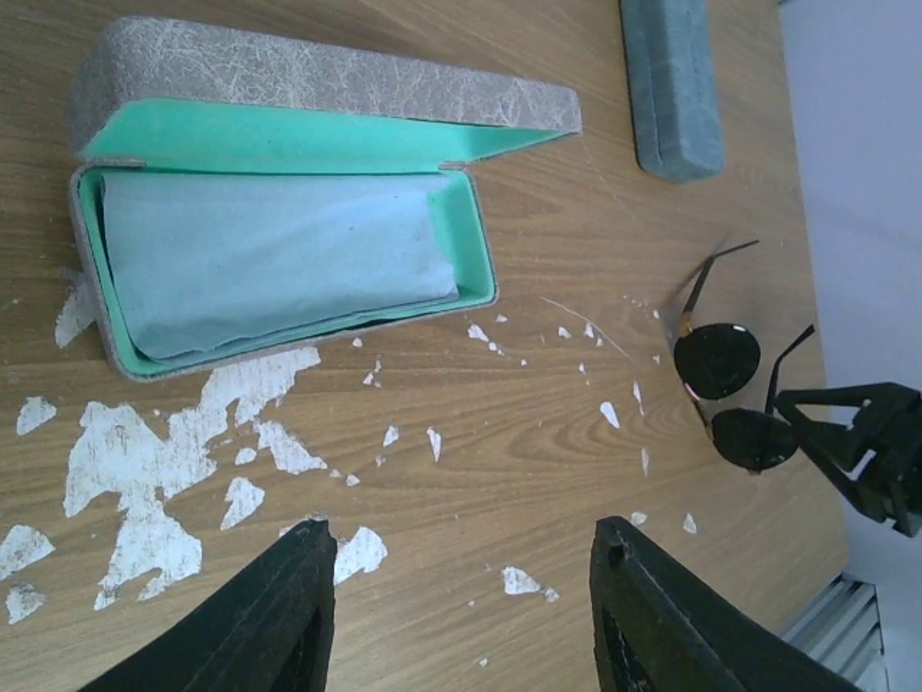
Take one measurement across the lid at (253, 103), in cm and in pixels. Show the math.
Real size ≈ 15.3 cm
Edges: (73, 82), (552, 139)
Apparent size = sqrt((552 - 73)^2 + (139 - 82)^2) = 482 px
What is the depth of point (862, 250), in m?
0.640
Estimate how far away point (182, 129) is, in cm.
14.2
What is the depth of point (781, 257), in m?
0.564
